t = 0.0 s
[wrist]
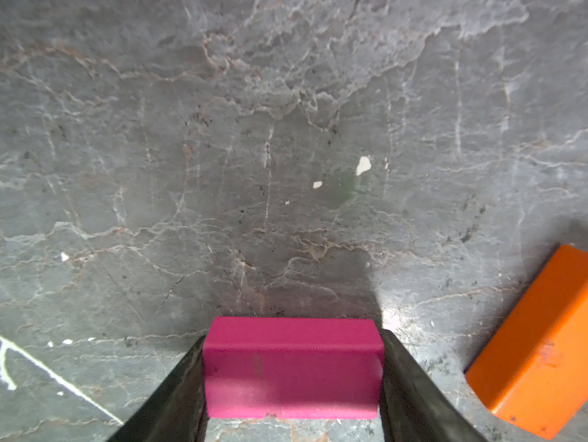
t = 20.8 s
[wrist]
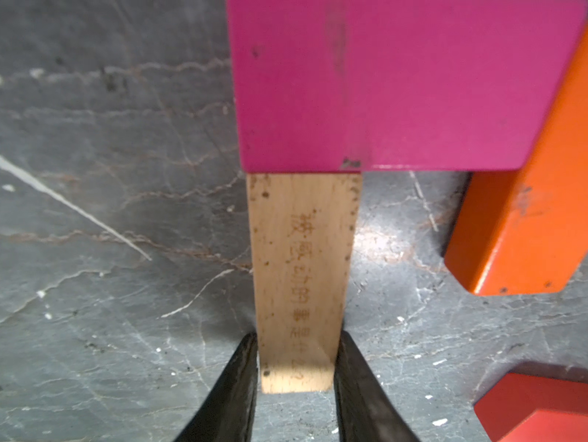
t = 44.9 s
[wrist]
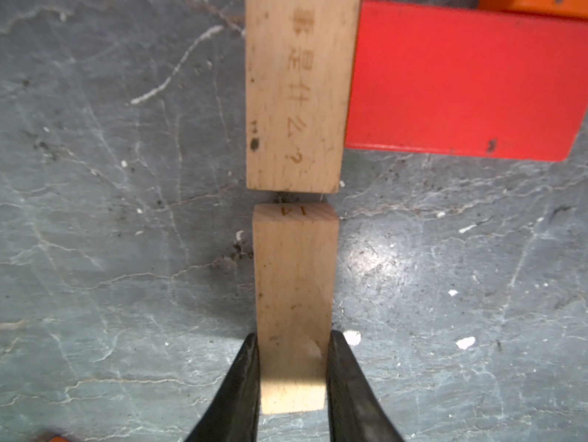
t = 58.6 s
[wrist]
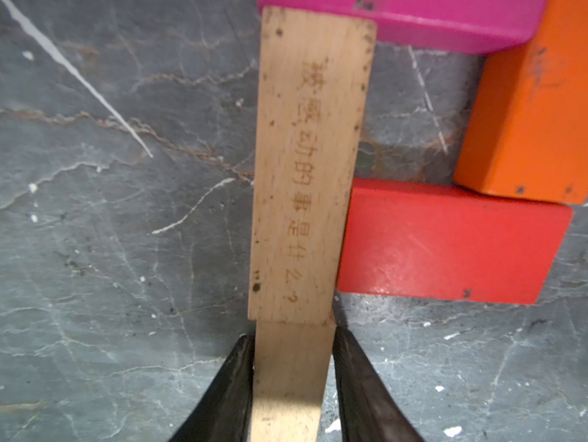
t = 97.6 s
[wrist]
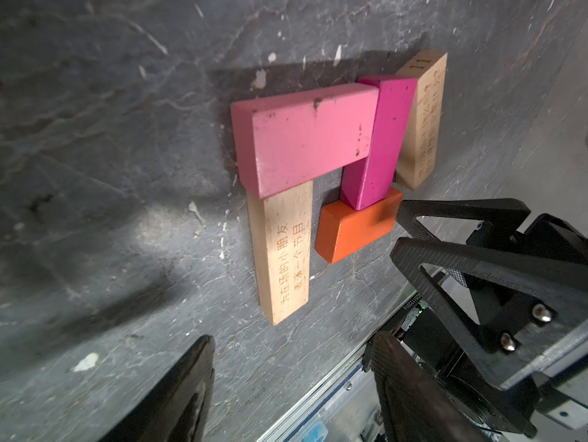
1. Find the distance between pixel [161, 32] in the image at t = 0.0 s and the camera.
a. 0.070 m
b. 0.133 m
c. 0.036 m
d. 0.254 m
a. 0.070 m
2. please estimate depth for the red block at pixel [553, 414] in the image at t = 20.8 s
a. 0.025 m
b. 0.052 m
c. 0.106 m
c. 0.106 m
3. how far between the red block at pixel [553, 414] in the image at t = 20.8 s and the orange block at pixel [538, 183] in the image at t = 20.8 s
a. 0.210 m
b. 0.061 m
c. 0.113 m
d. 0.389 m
c. 0.113 m
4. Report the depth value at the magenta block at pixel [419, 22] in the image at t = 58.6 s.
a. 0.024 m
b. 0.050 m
b. 0.050 m
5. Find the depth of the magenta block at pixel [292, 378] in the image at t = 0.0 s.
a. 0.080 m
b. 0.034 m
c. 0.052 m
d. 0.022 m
a. 0.080 m
